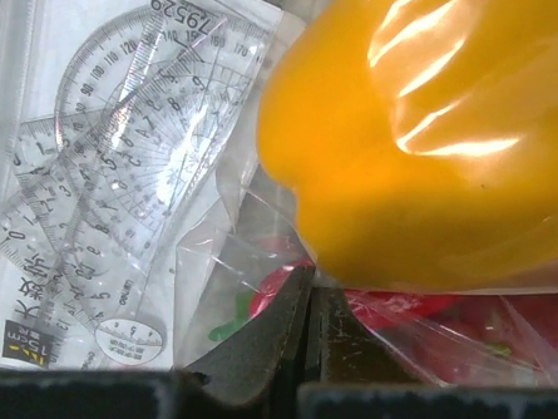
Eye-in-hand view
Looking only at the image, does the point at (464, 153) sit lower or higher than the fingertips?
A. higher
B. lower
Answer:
A. higher
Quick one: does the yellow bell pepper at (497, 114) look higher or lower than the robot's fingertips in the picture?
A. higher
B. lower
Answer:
A. higher
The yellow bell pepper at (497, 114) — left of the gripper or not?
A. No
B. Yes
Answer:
A. No
